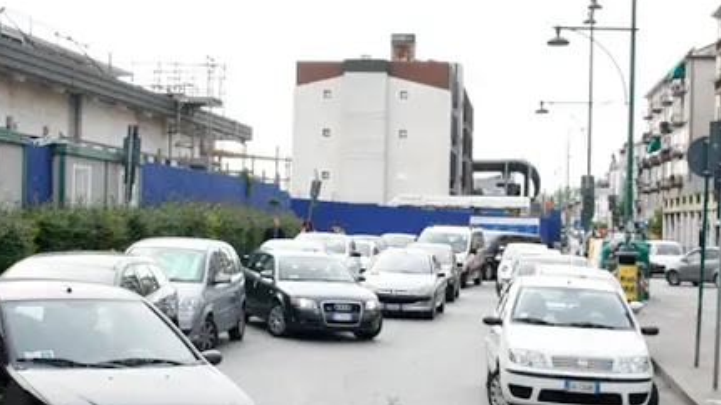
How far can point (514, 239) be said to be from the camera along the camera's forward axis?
4933cm

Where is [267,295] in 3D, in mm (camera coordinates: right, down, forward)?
(-1645, 1657, 20410)

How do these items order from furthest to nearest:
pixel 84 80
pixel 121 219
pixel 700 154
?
pixel 84 80 > pixel 121 219 > pixel 700 154

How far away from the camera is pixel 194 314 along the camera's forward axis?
1608cm

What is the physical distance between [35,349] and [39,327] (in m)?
0.25

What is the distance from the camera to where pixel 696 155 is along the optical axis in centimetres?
1421

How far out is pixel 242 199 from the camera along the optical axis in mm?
48058

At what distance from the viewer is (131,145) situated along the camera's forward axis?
24.4 m

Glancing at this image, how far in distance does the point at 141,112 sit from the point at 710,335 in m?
29.0

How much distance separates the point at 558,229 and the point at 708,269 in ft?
68.6

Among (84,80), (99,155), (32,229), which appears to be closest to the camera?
(32,229)

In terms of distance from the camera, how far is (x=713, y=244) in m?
66.9

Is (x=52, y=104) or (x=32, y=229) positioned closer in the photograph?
(x=32, y=229)

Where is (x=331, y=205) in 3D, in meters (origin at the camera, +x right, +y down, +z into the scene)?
(-1.55, 0.17, 60.68)

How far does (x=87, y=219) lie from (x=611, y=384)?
12.5m

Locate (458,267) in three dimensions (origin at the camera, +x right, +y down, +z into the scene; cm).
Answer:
(288, 192, 3419)

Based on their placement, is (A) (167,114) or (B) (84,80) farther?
(A) (167,114)

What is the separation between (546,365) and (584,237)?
48290mm

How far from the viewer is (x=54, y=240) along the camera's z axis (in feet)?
65.6

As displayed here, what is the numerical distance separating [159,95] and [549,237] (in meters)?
25.9

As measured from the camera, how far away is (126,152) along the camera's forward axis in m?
25.1

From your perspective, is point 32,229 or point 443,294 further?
point 443,294

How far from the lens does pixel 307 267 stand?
21.3m
